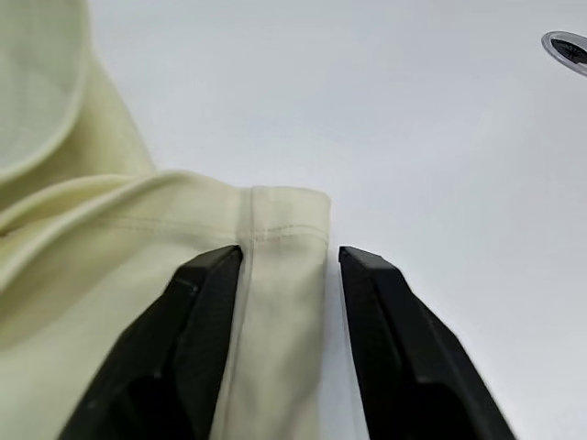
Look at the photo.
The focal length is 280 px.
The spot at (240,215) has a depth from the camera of 10.6 cm.
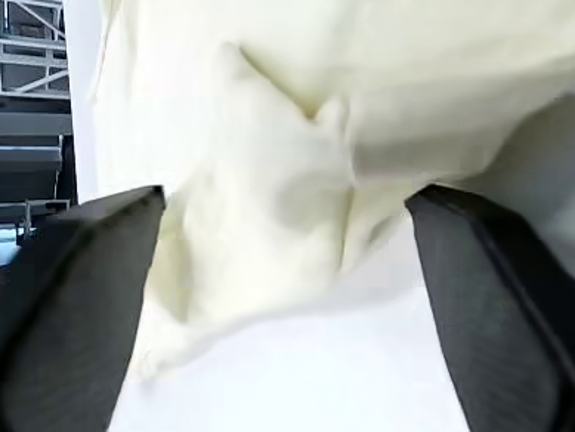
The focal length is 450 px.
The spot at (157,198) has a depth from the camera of 9.0 cm.
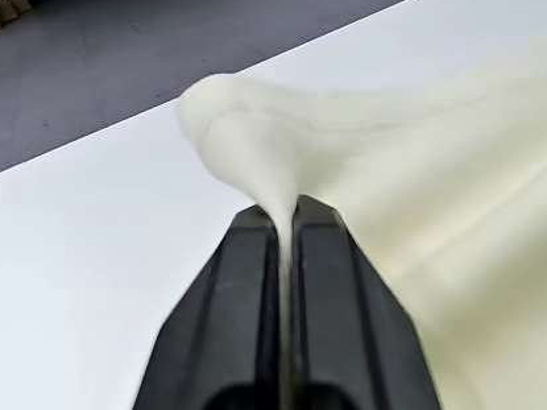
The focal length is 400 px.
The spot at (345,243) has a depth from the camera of 7.1 cm.
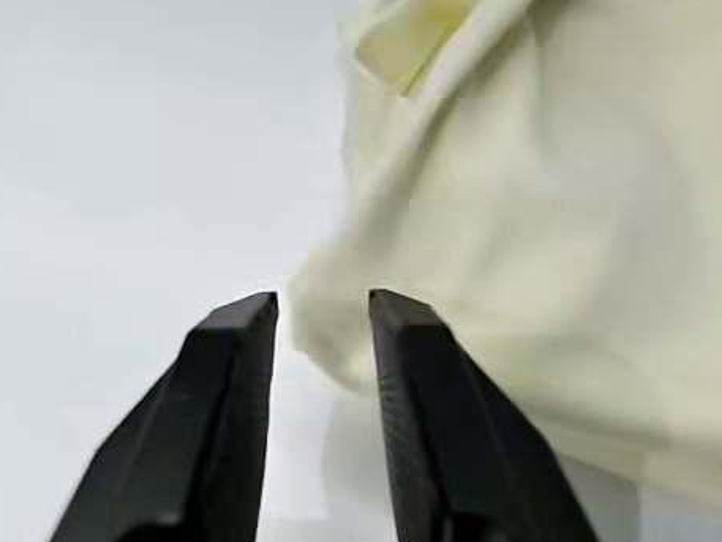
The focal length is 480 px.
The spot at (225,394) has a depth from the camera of 6.4 cm.
